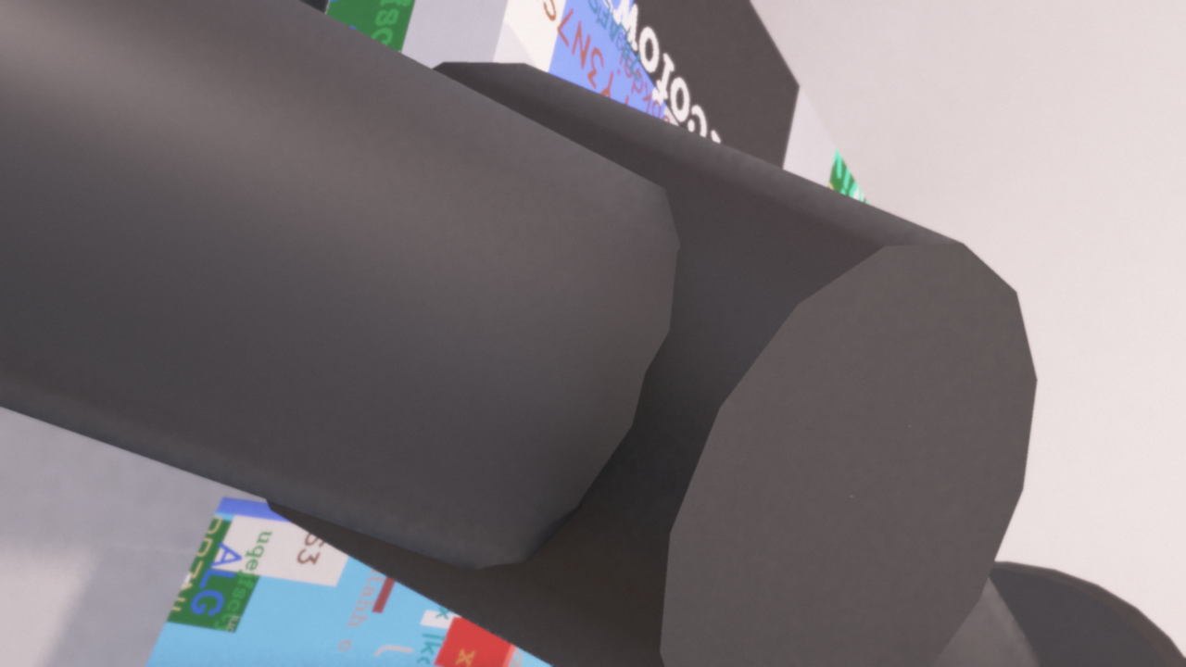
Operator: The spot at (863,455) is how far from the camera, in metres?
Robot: 0.600
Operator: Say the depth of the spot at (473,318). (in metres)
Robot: 0.545
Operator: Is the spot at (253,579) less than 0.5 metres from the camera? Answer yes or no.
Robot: No
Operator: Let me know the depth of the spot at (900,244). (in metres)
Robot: 0.589
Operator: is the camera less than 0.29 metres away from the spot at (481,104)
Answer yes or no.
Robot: No
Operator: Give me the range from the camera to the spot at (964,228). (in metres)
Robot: 0.864
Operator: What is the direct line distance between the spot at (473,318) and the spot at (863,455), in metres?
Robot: 0.083
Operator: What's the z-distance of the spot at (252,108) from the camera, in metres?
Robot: 0.505
